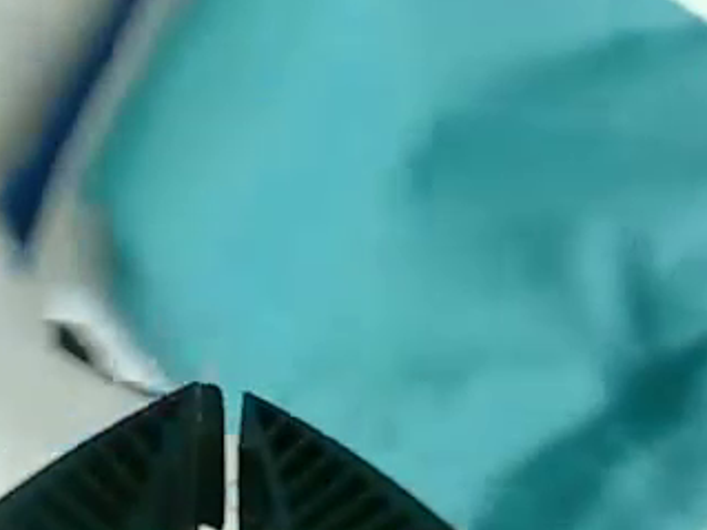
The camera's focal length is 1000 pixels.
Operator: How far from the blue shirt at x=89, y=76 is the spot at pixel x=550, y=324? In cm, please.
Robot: 13.4
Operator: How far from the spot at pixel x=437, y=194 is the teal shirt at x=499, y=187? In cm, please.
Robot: 1.5
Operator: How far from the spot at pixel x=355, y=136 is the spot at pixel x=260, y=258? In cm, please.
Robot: 3.7
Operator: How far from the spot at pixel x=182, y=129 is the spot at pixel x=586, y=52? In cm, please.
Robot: 10.2
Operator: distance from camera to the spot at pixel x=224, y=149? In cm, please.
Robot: 21.5
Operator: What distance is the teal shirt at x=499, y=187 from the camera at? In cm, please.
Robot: 24.7
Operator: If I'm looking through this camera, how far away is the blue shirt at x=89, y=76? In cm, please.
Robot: 25.9
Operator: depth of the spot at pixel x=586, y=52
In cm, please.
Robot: 24.9
